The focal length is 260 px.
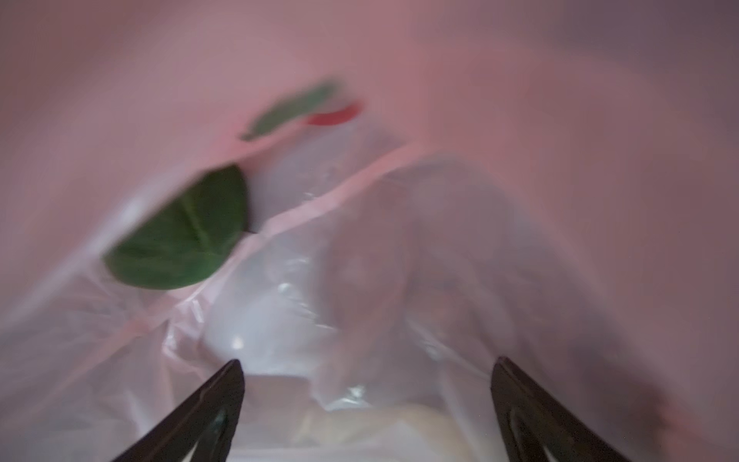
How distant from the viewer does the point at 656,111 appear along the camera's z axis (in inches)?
3.52

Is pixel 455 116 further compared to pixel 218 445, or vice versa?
pixel 455 116

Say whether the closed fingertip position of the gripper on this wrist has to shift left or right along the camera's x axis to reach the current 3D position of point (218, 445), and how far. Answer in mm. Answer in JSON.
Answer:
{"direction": "left", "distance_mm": 45}

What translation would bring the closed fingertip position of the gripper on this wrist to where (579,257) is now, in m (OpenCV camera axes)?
(0.079, -0.039, 0.001)

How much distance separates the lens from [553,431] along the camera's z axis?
64 mm

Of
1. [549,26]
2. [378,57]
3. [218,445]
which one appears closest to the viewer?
[218,445]

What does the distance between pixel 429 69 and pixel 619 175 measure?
0.086 metres

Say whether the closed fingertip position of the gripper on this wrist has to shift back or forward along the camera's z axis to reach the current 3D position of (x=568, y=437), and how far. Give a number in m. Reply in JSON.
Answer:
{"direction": "back", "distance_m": 0.035}

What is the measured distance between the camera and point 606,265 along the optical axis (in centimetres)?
9.2

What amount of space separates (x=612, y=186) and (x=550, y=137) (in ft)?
0.086

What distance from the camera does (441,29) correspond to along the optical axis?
124mm

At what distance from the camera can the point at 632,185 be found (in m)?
0.090

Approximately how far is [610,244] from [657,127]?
0.040 metres

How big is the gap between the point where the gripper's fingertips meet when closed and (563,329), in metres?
0.075

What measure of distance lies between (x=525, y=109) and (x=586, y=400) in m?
0.104

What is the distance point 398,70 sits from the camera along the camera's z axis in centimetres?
13.2

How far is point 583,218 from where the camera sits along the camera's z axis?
0.313ft

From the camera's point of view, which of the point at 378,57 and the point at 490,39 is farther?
the point at 378,57

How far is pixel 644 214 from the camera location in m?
0.088

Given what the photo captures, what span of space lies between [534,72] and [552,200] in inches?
1.96

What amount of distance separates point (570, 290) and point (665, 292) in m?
0.025

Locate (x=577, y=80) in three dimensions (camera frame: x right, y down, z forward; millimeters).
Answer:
(82, -52, 100)

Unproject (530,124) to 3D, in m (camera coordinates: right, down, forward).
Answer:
(0.067, -0.038, 0.105)

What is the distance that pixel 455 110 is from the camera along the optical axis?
0.388 feet

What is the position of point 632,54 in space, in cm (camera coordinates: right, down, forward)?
(9.6, -5.7, 9.3)

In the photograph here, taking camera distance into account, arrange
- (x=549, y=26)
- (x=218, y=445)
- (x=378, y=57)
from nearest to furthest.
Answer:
1. (x=218, y=445)
2. (x=549, y=26)
3. (x=378, y=57)

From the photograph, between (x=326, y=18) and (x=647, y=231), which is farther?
(x=326, y=18)
